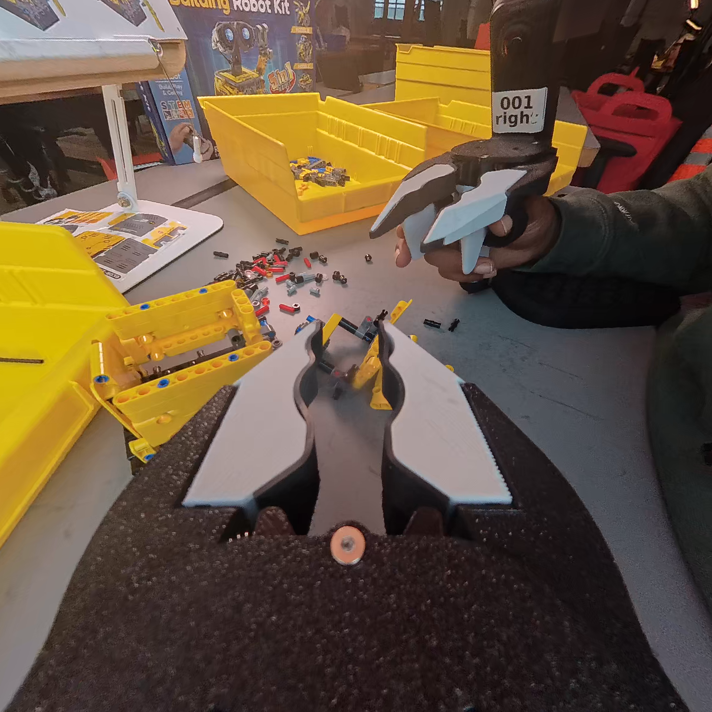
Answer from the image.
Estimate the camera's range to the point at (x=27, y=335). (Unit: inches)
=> 8.5 in
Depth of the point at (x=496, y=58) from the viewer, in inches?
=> 8.2 in
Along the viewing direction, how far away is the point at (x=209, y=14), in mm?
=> 456 mm
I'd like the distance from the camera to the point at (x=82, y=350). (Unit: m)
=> 0.177 m
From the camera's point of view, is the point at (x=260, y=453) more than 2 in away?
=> yep
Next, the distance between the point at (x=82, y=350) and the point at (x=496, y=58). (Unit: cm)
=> 33.3 cm
